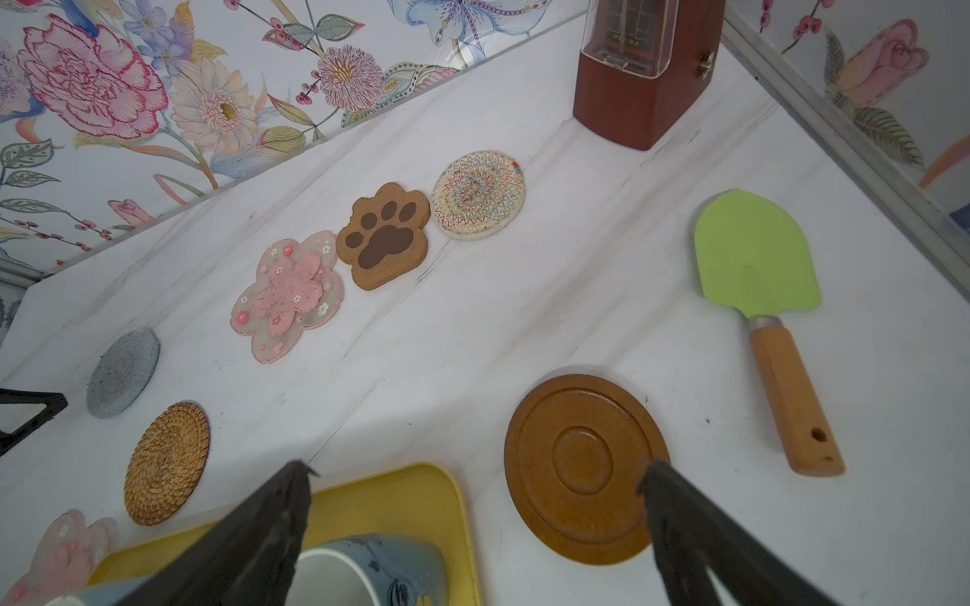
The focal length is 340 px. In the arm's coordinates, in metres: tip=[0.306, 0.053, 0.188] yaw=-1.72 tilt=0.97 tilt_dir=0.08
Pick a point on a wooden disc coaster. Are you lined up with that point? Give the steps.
Wooden disc coaster: pixel (582, 467)
Going straight down, the gripper lands at: (544, 472)
Offset right in the image ≈ 0.025 m
Offset up in the image ≈ 0.003 m
Image right, in the arm's axes = (cos(yaw), sin(yaw)) = (cos(-1.72), sin(-1.72)) = (-0.149, -0.989)
Image up, in the arm's axes = (-sin(yaw), cos(yaw)) = (0.989, -0.149)
Move = offset right × image right + offset up × image up = 0.025 × (-0.149, -0.989) + 0.003 × (0.989, -0.149) = (-0.001, -0.025) m
Goal = tip + move = (0.306, 0.053) + (-0.001, -0.025) = (0.305, 0.028) m
Length of the move = √((-0.001)² + (-0.025)²) = 0.025 m
Lined up (within 0.02 m)? 0.025 ≥ 0.02, so no
